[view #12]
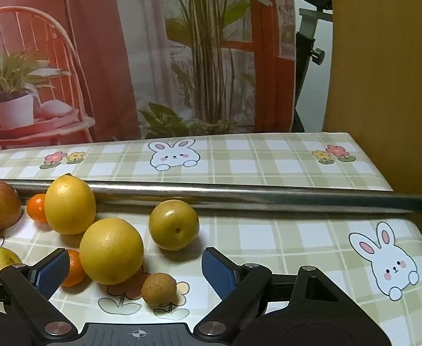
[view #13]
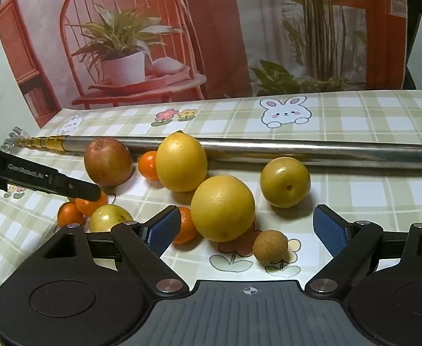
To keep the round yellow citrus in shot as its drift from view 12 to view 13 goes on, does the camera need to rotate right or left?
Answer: Right.
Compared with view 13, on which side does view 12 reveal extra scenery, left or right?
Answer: Right.
